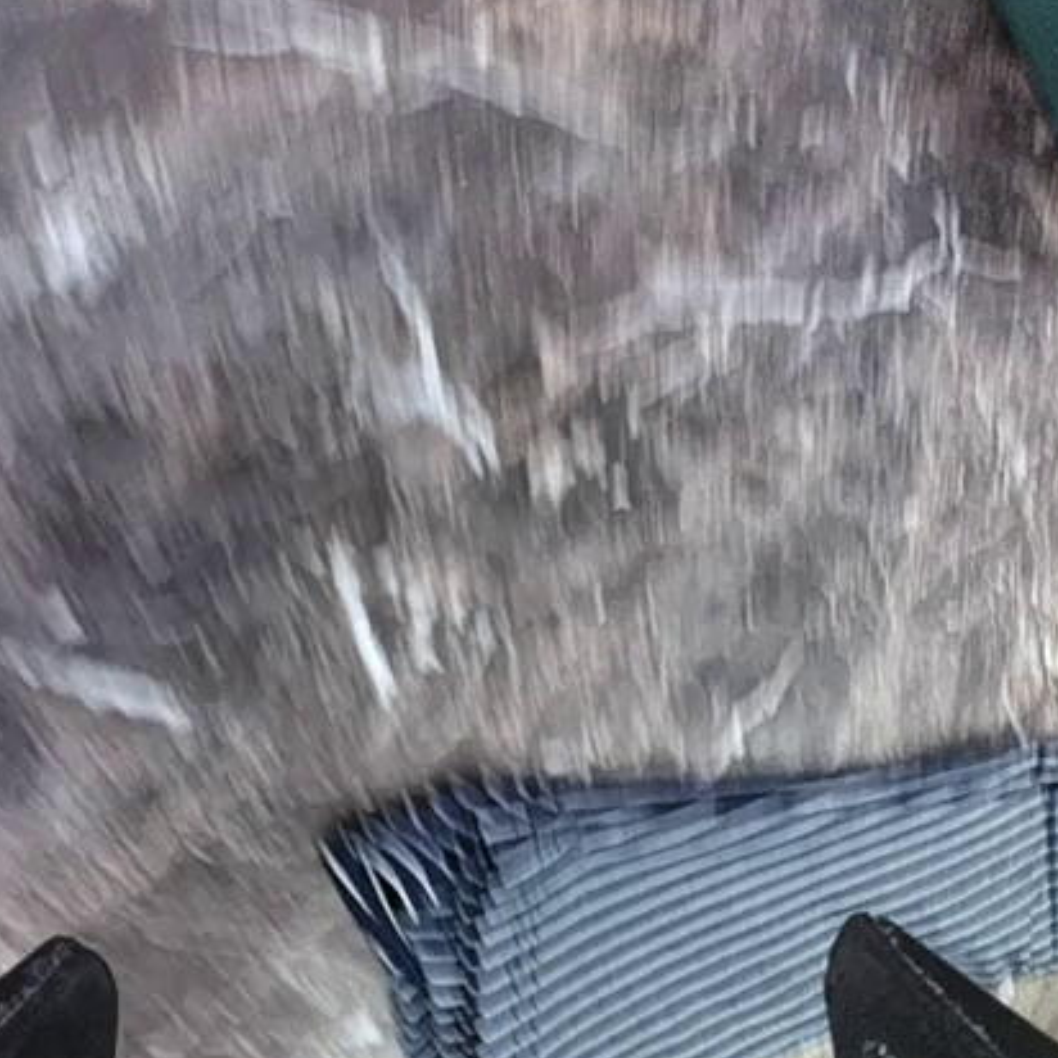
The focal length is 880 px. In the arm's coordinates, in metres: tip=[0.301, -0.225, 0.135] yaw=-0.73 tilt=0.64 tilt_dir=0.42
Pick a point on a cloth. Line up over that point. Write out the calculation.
Cloth: pixel (597, 946)
Going straight down, the gripper lands at: (317, 812)
Error right in the picture ≈ 0.067 m
Error up in the picture ≈ -0.038 m
Picture right, in the arm's axes = (cos(yaw), sin(yaw)) = (cos(-0.73), sin(-0.73)) = (0.745, -0.667)
Picture up, in the arm's axes = (-sin(yaw), cos(yaw)) = (0.667, 0.745)
Move = error right × picture right + error up × picture up = 0.067 × (0.745, -0.667) + (-0.038) × (0.667, 0.745) = (0.025, -0.073) m
New position = tip + move = (0.301, -0.225) + (0.025, -0.073) = (0.326, -0.298) m
Length of the move = √(0.025² + (-0.073)²) = 0.077 m
Lined up before moving (within 0.02 m)? 0.077 ≥ 0.02, so no
